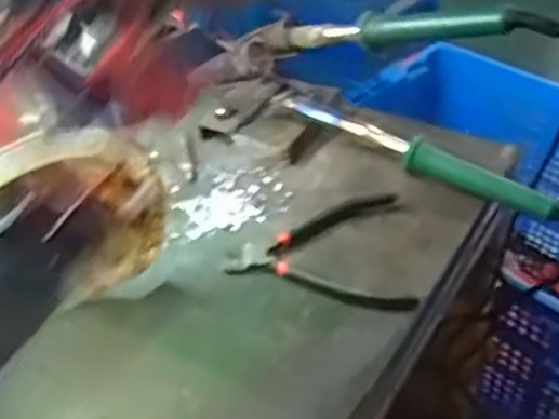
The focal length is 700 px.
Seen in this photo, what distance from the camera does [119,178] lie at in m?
0.486

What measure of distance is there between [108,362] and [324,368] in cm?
15.2

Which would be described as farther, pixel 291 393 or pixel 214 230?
pixel 214 230

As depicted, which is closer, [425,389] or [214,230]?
[214,230]

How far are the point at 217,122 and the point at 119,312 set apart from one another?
241 mm

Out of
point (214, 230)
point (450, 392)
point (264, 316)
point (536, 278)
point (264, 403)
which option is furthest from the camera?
point (536, 278)

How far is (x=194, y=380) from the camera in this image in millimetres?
475

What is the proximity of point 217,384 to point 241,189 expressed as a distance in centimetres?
21.5

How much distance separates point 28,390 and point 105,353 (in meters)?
0.057

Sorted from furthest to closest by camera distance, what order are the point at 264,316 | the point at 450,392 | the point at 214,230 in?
1. the point at 450,392
2. the point at 214,230
3. the point at 264,316

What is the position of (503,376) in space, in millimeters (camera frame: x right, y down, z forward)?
(284, 212, 907)

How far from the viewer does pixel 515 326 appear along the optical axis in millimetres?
837

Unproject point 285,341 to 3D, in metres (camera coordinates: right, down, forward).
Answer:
(0.004, 0.093, 0.495)

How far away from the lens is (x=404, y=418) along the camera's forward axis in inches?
32.48

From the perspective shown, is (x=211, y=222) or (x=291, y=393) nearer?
(x=291, y=393)

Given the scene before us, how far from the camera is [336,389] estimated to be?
1.557 ft

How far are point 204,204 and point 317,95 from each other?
19.6 centimetres

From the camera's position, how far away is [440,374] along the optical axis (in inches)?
31.80

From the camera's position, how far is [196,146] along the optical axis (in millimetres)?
693

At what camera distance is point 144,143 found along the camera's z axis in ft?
2.307

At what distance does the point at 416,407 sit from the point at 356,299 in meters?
0.362

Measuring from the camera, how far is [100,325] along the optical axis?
20.46 inches

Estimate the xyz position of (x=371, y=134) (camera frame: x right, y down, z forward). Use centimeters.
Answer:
(8.3, -6.8, 64.4)
